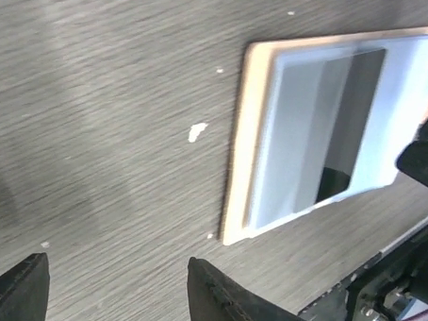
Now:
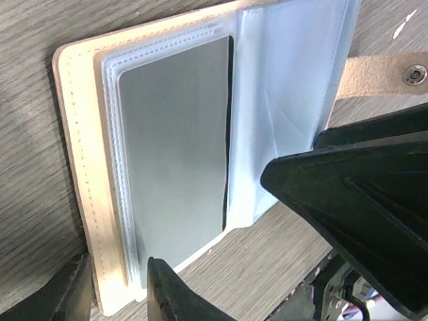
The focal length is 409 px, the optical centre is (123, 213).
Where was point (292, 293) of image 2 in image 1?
[328, 291]
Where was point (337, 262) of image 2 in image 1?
[373, 273]
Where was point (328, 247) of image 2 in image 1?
[365, 257]
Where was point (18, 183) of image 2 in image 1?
[153, 135]
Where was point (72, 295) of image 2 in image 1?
on the gripper
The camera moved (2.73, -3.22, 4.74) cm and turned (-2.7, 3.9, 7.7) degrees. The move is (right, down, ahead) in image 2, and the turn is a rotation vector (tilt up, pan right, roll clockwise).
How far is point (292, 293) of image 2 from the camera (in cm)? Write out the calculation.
In image 1: (328, 291)
Lens distortion: small
Without the rotation = (328, 291) rotated by (2.7, -3.9, -7.7) degrees = (300, 244)
Disparity in y = 244 - 293 = -49 px
Pixels from centre = 244 - 213 = 31 px
Depth = (focal length * move down - pixels from centre * move ahead) / disparity = (409 * (-3.22) - 31 * 4.74) / (-49) = (-1316.98 - 146.94) / (-49) = -1463.92 / (-49) = 29.9 cm
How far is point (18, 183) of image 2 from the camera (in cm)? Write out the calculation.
In image 1: (153, 135)
Lens distortion: small
Without the rotation = (153, 135) rotated by (2.7, -3.9, -7.7) degrees = (113, 114)
Disparity in x = 113 - 18 = 95 px
Pixels from centre = 113 - 123 = -10 px
Depth = (focal length * move right - pixels from centre * move ahead) / disparity = (409 * 2.73 - (-10) * 4.74) / 95 = (1116.57 - (-47.4)) / 95 = 1163.97 / 95 = 12.3 cm
